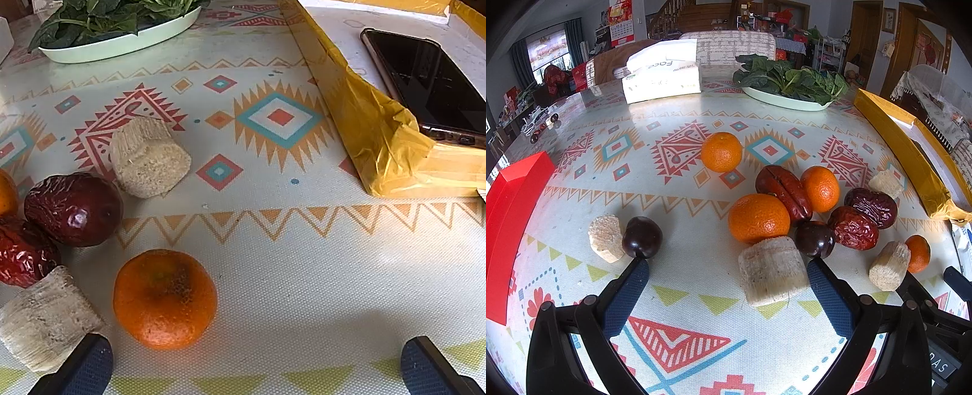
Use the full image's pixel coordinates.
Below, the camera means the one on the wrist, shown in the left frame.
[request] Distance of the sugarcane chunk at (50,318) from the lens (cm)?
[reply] 9.5 centimetres or so.
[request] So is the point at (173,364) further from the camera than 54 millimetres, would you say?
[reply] Yes
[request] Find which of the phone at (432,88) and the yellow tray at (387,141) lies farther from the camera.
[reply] The phone is further.
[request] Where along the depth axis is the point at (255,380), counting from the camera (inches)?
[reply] I'd estimate 4.1 inches.
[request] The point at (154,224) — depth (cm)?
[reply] I'd say 15.0 centimetres.
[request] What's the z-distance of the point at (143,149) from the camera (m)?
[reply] Estimated at 0.138 metres.
